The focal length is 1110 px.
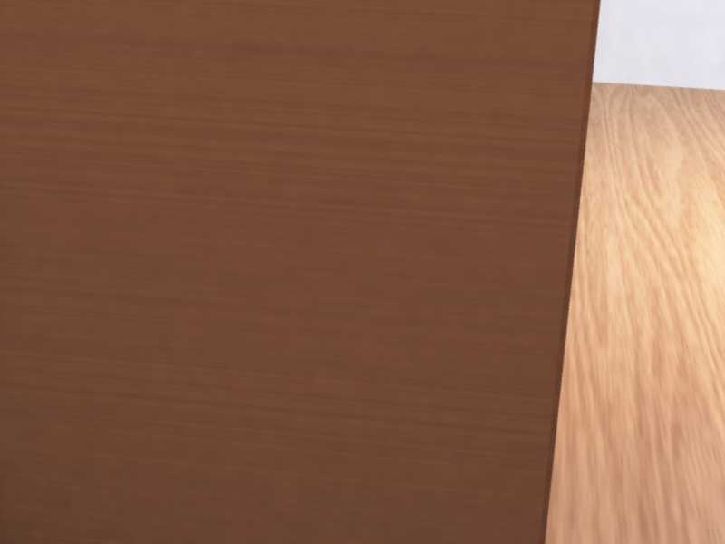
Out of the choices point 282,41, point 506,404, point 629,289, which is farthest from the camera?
point 629,289

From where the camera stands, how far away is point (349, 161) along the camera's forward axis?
0.439 meters

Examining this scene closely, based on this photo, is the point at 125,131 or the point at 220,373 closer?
the point at 125,131

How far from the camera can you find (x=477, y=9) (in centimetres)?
41.3

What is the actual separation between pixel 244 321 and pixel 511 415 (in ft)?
0.392

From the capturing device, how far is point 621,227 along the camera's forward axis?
1124mm

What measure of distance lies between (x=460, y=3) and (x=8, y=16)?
0.179m

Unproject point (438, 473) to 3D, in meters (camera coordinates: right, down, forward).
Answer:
(0.033, 0.087, 0.480)

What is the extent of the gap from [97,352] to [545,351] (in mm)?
193

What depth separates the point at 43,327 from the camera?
483mm

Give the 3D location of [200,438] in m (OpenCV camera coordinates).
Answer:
(-0.072, 0.074, 0.491)

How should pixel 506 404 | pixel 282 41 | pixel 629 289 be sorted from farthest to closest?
pixel 629 289, pixel 506 404, pixel 282 41

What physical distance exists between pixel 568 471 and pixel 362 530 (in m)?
0.201

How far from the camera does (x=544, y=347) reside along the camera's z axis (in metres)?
0.454

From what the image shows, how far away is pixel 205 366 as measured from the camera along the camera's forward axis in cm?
47.8

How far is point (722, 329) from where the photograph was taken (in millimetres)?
873

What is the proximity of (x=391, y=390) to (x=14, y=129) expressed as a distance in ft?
0.624

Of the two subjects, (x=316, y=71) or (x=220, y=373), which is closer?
(x=316, y=71)

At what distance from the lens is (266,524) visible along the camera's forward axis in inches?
19.71

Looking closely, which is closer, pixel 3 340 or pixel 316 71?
pixel 316 71

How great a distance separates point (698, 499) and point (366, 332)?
27.3 centimetres

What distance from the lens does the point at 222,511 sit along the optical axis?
0.502 meters

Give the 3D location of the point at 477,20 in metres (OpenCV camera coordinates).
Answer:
(0.043, -0.094, 0.415)
